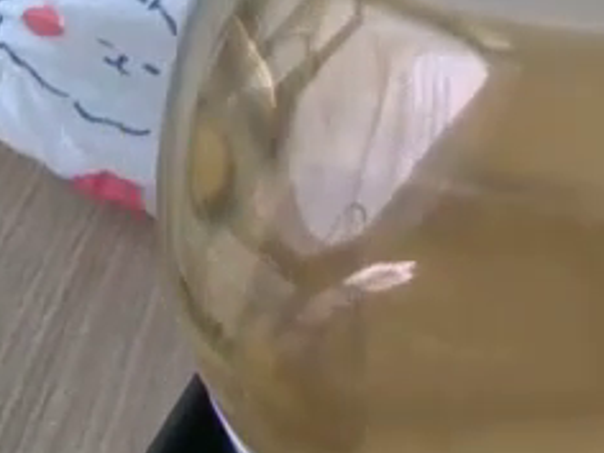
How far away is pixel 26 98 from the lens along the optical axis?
0.283 metres

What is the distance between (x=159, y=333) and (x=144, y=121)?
6.9cm

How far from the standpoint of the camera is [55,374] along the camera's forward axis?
10.33 inches

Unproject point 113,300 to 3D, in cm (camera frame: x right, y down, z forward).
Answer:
(-6.1, 2.5, 29.1)

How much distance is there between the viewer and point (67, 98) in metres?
0.276

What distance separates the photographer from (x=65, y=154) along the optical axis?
290mm

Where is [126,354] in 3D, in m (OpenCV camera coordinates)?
(-0.054, 0.041, 0.276)

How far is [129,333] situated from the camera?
0.283m

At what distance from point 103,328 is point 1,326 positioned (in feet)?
0.096

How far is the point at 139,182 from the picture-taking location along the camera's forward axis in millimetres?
287

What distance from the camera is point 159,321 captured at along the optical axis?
292mm

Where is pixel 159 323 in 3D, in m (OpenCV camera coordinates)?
(-0.046, 0.033, 0.291)

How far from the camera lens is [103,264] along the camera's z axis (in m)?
0.301

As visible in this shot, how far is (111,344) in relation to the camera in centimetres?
27.8
